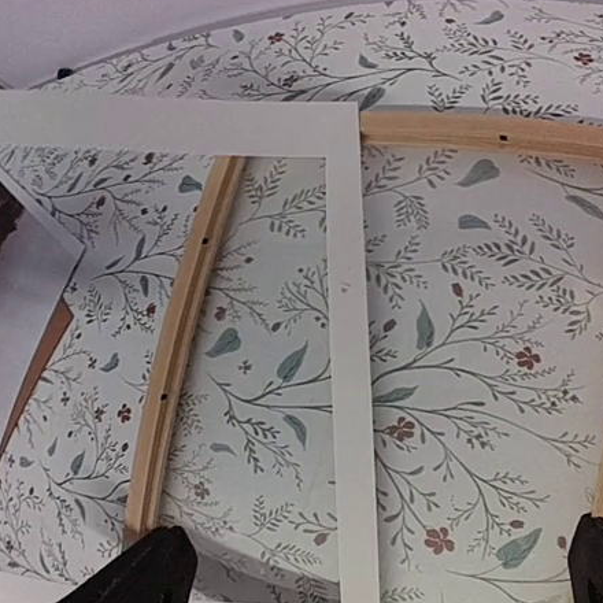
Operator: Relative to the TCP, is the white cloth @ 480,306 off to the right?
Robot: yes
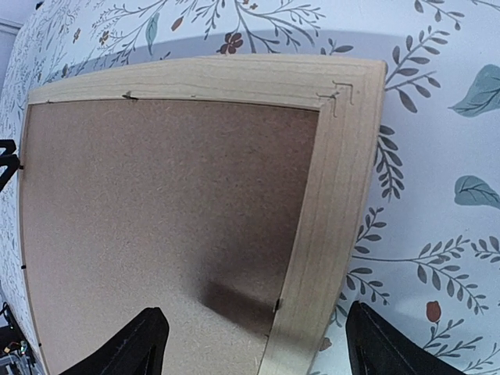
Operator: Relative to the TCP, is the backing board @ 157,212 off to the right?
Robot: no
